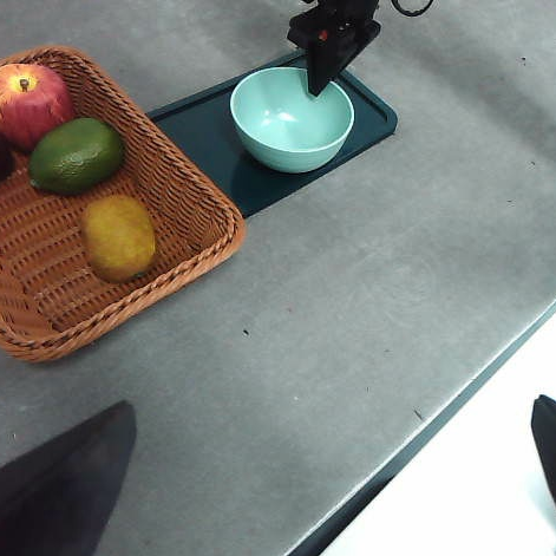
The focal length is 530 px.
The real-world length of the green fruit comes to approximately 3.2 inches.
